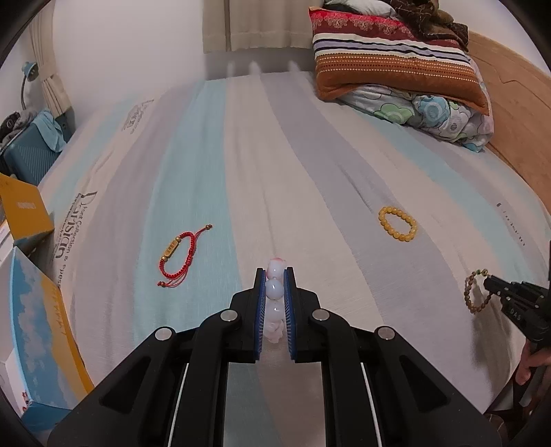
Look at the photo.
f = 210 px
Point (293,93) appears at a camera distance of 69 cm.
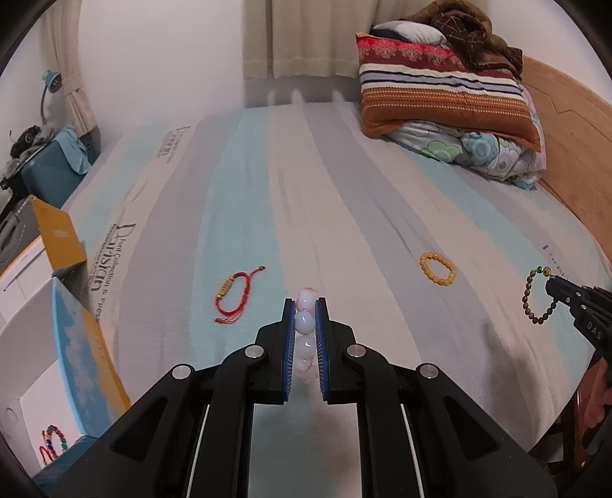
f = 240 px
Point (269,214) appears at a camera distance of 44 cm.
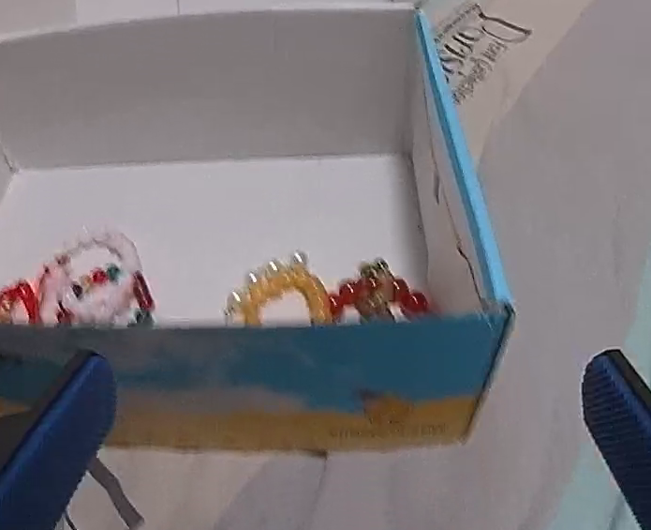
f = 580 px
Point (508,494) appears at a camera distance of 26 cm.
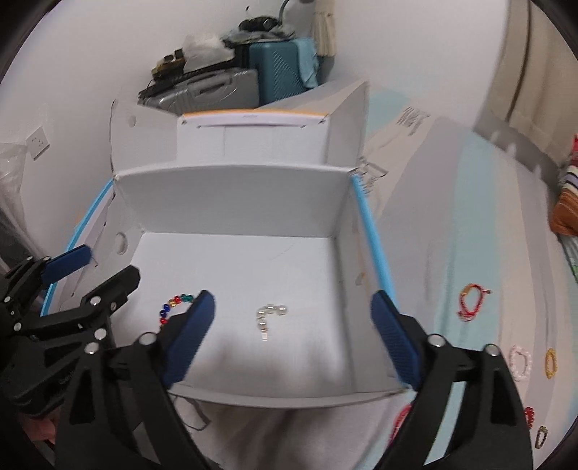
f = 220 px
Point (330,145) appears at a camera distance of 42 cm.
